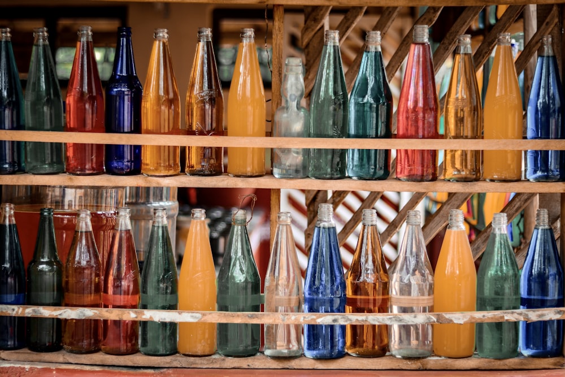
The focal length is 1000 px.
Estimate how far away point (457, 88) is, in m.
1.656
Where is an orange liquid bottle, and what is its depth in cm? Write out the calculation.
Pixel: (455, 290)
Edges: (453, 356), (456, 209)
Size in pixels = √((456 − 453)² + (356 − 209)²) = 147 px
Physical size ≈ 23.9 cm
Distance = focal length × physical size / size in pixels = 1000 × 23.9 / 147 = 162.6 cm
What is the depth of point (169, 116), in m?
1.651
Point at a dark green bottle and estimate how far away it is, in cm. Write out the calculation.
Pixel: (238, 292)
Edges: (238, 209), (238, 356)
Size in pixels = 356 − 209 = 147 px
Physical size ≈ 24.2 cm
Distance = focal length × physical size / size in pixels = 1000 × 24.2 / 147 = 164.6 cm
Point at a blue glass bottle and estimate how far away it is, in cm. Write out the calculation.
Pixel: (324, 289)
Edges: (324, 358), (325, 203)
Size in pixels = √((325 − 324)² + (358 − 203)²) = 155 px
Physical size ≈ 25.1 cm
Distance = focal length × physical size / size in pixels = 1000 × 25.1 / 155 = 161.9 cm
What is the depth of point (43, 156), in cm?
165.2
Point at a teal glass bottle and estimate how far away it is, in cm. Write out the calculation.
Pixel: (370, 113)
Edges: (367, 179), (373, 31)
Size in pixels = √((373 − 367)² + (179 − 31)²) = 148 px
Physical size ≈ 24.4 cm
Distance = focal length × physical size / size in pixels = 1000 × 24.4 / 148 = 164.9 cm
